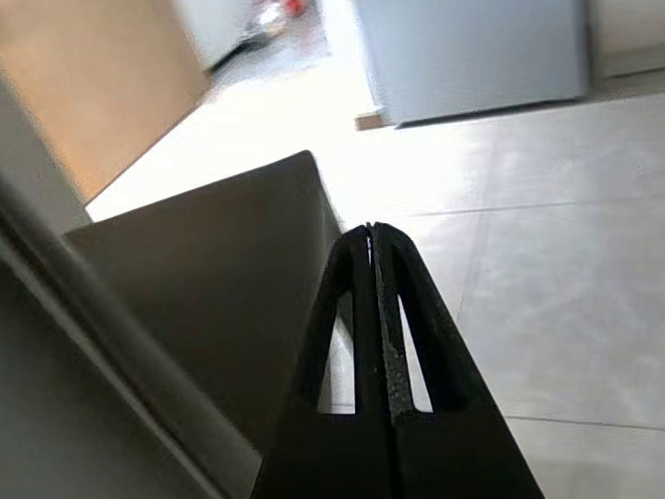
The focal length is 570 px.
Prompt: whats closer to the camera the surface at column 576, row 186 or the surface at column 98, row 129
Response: surface at column 576, row 186

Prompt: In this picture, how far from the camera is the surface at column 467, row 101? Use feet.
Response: 5.5

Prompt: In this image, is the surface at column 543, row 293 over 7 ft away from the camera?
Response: Nope

